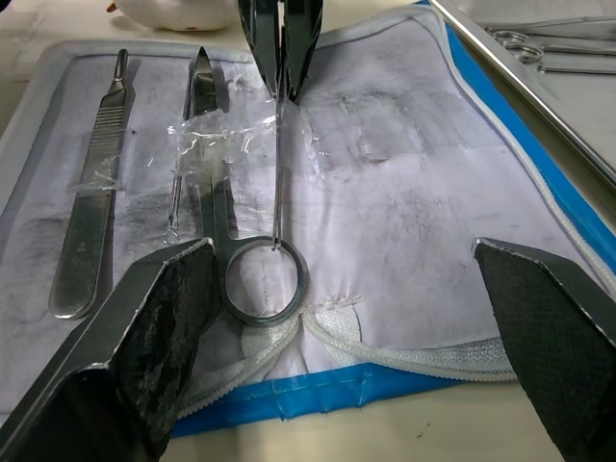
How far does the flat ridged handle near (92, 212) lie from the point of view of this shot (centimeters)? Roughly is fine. 11 centimeters.
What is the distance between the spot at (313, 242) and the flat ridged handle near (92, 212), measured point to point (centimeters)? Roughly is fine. I'd say 6 centimeters.
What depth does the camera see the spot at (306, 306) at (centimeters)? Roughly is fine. 9 centimeters.
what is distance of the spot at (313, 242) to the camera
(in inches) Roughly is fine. It's 4 inches away.
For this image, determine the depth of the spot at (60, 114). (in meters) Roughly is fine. The spot at (60, 114) sits about 0.13 meters away.
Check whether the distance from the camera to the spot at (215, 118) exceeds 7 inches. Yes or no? no
